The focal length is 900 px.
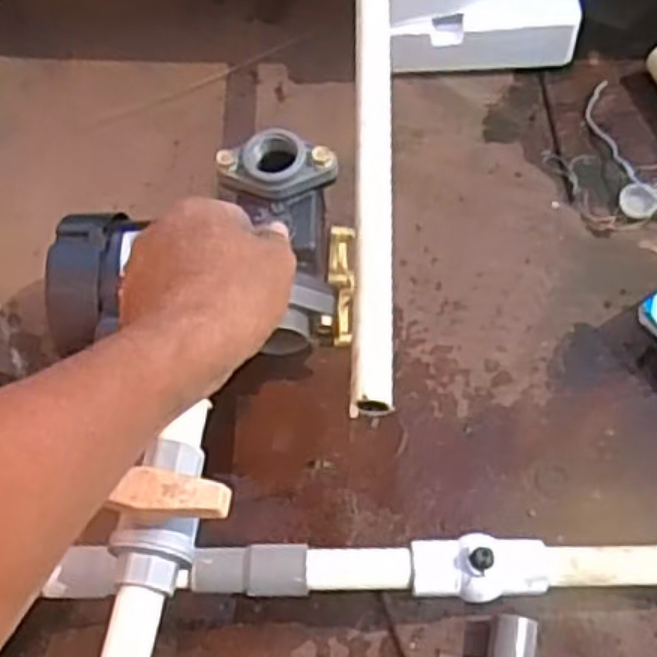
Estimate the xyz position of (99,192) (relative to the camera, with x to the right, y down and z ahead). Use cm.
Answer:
(-22.8, -13.5, 90.8)

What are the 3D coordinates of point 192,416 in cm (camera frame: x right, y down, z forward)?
(-8.4, 5.5, 56.2)

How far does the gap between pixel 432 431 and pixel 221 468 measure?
178mm

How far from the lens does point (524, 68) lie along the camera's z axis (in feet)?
3.034

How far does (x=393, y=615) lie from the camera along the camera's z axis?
67.1cm

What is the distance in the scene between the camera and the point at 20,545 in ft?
0.978

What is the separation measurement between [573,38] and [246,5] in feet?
1.172

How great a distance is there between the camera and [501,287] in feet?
2.649

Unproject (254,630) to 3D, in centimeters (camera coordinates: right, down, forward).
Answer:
(-5.6, 23.0, 67.8)

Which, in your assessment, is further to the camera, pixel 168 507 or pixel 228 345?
pixel 168 507

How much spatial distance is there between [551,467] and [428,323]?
0.167m

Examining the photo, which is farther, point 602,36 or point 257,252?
point 602,36

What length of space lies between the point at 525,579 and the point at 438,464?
0.168 meters

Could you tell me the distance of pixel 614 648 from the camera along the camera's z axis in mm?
647

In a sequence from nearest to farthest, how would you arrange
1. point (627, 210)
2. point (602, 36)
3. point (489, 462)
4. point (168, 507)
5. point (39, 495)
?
1. point (39, 495)
2. point (168, 507)
3. point (489, 462)
4. point (627, 210)
5. point (602, 36)

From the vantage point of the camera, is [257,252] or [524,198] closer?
[257,252]

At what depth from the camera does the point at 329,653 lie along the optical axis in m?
0.667

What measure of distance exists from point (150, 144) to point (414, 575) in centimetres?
54.2

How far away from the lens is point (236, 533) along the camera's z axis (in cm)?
70.4

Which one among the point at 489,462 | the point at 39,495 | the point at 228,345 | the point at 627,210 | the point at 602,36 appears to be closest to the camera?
the point at 39,495

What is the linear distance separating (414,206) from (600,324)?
8.20 inches

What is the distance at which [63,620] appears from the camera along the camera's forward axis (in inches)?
27.36

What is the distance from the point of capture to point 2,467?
11.83 inches
